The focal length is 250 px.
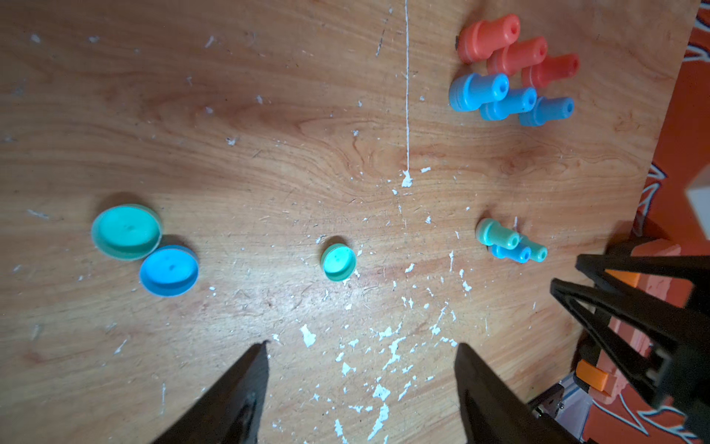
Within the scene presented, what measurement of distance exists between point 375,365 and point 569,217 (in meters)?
0.33

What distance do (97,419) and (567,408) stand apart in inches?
29.12

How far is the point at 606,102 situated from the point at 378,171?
35.9cm

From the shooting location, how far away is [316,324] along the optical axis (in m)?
0.20

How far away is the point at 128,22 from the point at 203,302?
13.9 centimetres

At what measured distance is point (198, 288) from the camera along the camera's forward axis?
15.1 cm

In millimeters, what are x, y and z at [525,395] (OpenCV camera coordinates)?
(274, 279, 409)

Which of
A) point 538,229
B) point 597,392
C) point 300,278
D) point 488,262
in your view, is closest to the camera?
point 300,278

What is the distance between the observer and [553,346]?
16.55 inches

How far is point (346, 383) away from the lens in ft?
0.73

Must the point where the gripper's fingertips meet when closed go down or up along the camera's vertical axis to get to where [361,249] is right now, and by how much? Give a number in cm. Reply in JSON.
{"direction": "up", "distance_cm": 2.5}

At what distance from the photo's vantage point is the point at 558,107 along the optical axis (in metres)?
0.22

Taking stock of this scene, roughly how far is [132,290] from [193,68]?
11.7 centimetres

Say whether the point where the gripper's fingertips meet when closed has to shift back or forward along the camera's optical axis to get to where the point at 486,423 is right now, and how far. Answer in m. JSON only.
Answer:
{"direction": "back", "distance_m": 0.024}

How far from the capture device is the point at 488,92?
18.0 centimetres

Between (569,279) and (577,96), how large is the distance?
257mm

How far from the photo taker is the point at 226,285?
0.16 metres

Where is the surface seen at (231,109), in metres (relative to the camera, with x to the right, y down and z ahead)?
(-0.071, -0.055, 0.139)

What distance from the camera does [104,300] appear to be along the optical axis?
13.2cm

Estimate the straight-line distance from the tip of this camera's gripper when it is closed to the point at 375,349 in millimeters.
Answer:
151

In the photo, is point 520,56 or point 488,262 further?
point 488,262

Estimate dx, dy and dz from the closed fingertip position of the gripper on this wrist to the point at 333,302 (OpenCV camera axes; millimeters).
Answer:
(-20, 15, 103)

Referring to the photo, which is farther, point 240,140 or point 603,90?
point 603,90

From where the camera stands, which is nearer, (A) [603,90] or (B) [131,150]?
(B) [131,150]

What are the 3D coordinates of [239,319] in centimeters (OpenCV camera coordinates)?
(-8.0, 6.6, 16.7)

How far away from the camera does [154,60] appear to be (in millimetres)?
120

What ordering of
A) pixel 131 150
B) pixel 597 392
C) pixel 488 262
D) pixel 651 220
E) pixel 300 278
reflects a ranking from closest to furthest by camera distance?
pixel 131 150 → pixel 300 278 → pixel 488 262 → pixel 597 392 → pixel 651 220
